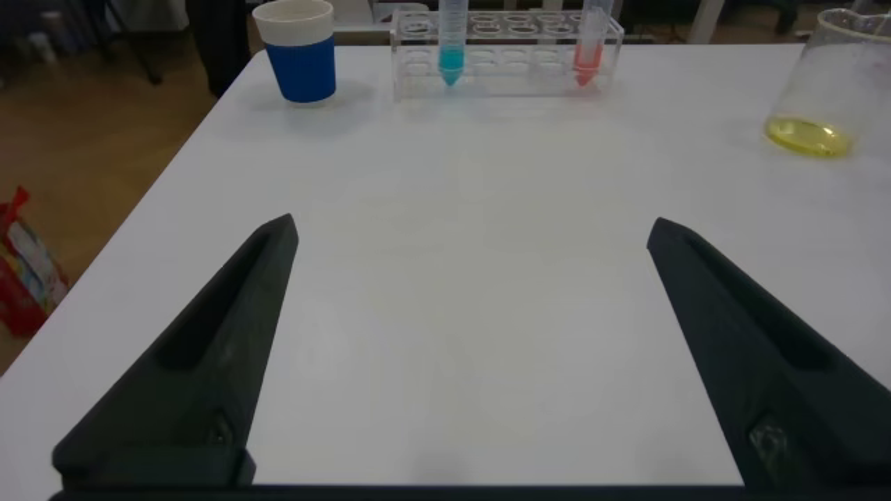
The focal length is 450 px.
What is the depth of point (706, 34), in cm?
172.5
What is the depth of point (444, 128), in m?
0.447
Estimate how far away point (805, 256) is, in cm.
31.9
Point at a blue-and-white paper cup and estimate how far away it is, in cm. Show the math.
Location: (298, 63)
Endpoints: (268, 53), (333, 50)
Apparent size = √((333 − 268)² + (53 − 50)²) = 65 px
Real size ≈ 6.3 cm
Depth = focal length × real size / apparent size = 450 × 6.3 / 65 = 43.6 cm
